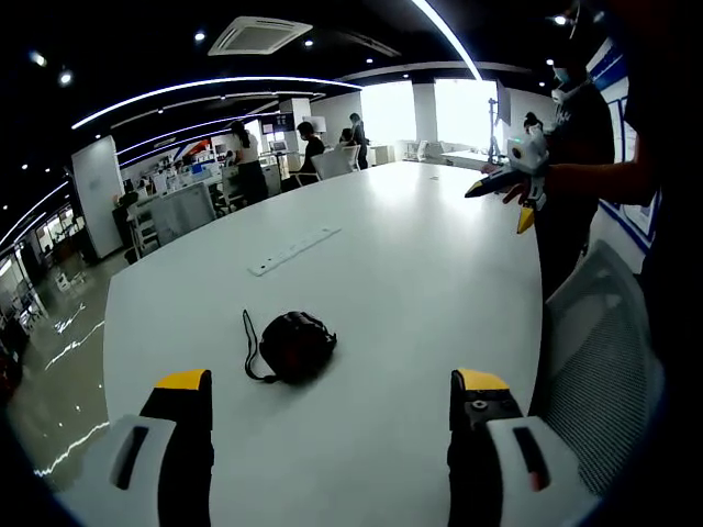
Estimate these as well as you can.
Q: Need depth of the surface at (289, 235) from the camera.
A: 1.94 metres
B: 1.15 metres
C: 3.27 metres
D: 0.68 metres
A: D
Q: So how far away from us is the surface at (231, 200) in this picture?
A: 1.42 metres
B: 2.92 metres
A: B
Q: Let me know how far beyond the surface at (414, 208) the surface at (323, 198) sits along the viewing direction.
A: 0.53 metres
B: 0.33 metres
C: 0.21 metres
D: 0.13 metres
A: C
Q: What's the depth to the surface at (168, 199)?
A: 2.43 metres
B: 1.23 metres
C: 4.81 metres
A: B
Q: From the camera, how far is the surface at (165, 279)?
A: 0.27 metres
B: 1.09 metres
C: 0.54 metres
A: C
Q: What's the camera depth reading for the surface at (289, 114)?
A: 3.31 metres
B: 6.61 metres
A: A
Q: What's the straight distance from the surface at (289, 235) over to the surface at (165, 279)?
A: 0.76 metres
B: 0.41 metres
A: B
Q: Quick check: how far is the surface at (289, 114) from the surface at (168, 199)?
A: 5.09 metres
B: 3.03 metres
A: B
